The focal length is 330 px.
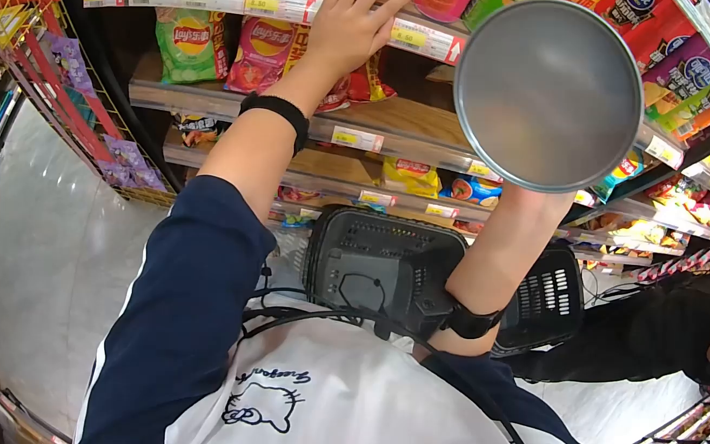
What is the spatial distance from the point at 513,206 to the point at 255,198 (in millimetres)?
201

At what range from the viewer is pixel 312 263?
0.973 metres

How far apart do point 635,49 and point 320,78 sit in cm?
43.9

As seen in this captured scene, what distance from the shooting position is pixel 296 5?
32.7 centimetres

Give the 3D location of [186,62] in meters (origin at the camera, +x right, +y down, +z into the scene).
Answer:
(-0.299, -0.259, 0.470)

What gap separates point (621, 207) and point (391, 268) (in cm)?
90.0

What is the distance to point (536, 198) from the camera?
22.3 cm

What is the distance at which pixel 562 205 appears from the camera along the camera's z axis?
221 millimetres

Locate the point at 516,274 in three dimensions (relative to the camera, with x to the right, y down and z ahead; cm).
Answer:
(13.9, 4.9, 26.5)

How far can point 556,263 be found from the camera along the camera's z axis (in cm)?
121.6

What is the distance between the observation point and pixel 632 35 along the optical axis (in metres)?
0.288

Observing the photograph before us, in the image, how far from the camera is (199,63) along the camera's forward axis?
481 mm

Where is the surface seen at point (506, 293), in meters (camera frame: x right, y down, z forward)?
(0.137, 0.069, 0.281)

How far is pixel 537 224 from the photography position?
230mm

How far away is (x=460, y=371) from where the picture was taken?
0.288 meters

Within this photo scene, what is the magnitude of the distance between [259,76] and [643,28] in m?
0.603
